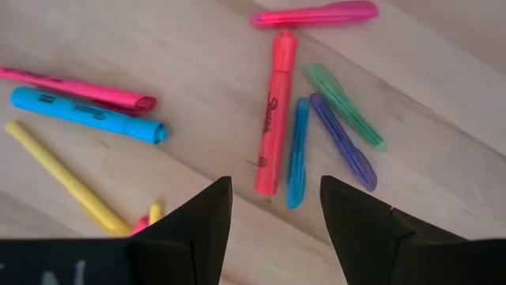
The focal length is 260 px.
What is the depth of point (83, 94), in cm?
19.9
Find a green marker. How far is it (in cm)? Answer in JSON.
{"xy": [324, 82], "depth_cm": 19.4}
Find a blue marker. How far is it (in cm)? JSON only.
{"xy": [44, 103], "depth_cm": 19.5}
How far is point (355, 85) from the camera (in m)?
0.19
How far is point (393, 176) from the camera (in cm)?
20.5
